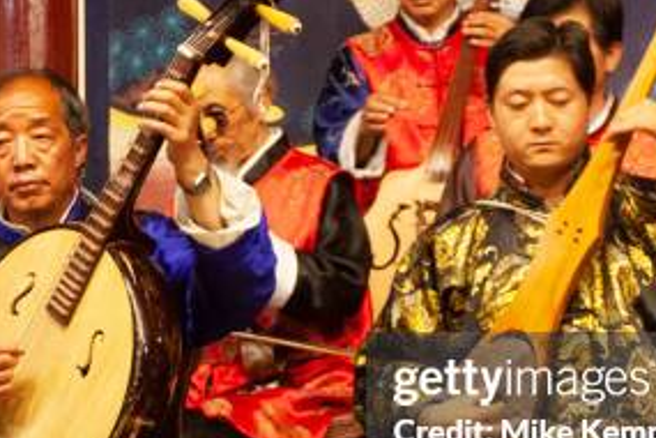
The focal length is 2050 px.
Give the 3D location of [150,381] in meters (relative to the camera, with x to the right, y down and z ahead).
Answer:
(-0.32, 0.30, 3.73)

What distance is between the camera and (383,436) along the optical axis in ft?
13.5

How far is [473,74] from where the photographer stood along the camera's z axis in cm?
553

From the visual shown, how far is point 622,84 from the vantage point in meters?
5.49

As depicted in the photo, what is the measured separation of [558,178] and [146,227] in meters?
0.84

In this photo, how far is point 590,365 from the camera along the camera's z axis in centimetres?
400

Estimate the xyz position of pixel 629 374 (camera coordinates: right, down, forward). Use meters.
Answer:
(0.58, 0.30, 3.98)

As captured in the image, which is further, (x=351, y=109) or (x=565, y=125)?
(x=351, y=109)

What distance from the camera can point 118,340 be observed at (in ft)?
12.4

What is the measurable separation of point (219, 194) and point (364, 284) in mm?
1473

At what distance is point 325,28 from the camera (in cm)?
588

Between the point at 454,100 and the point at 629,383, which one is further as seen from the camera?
the point at 454,100

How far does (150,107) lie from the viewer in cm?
380

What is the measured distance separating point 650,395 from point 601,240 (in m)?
0.32

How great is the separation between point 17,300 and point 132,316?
315 millimetres

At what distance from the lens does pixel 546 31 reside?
165 inches

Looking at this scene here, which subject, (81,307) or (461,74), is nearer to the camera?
(81,307)

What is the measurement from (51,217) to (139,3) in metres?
2.07

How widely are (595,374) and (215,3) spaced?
237 centimetres

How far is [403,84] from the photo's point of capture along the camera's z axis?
571 centimetres

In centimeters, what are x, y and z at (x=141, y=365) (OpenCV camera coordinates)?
(-34, 27, 372)
